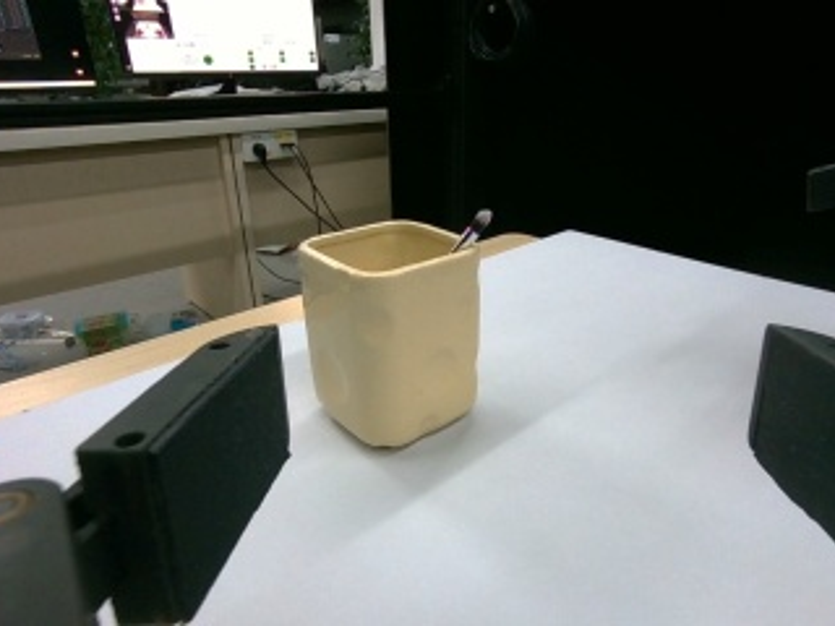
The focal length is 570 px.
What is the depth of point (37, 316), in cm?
193.2
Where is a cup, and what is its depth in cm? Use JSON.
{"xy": [392, 329], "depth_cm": 28.6}
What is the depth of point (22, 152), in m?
1.272
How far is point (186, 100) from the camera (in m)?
1.039
